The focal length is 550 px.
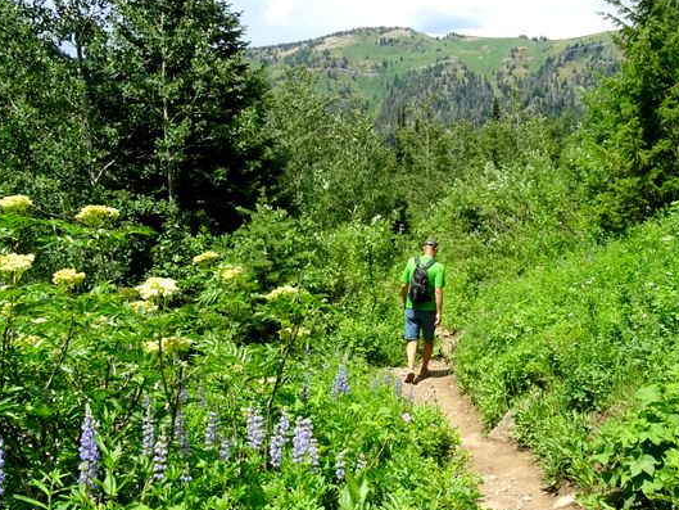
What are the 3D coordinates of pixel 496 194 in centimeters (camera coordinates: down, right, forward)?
(-201, 525, 1788)

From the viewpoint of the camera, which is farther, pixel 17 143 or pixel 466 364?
pixel 17 143

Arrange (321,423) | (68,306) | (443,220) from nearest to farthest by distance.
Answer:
1. (68,306)
2. (321,423)
3. (443,220)

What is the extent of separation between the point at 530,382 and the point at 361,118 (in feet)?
126

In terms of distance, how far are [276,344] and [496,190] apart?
50.3 feet

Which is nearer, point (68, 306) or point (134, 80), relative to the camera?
point (68, 306)

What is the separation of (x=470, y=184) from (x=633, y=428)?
18.6 metres

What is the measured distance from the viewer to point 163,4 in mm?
18680

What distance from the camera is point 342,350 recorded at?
10.4m

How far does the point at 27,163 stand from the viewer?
686 inches

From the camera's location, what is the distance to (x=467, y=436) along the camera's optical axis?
6979mm

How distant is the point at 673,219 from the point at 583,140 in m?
7.91

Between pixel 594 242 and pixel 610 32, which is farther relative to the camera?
pixel 610 32

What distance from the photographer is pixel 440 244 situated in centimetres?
2009

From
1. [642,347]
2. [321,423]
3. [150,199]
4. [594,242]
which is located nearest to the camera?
[321,423]

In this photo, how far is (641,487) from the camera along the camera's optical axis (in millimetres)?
4143

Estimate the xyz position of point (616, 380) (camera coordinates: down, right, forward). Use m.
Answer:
(1.34, 2.94, 5.59)

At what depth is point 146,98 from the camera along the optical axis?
18.2 meters

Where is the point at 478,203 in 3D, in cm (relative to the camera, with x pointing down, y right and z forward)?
(-177, 482, 1859)

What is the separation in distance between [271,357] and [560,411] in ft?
12.6

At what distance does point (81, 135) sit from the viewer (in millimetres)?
17418

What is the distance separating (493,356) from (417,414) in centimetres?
299

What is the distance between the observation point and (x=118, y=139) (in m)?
18.2
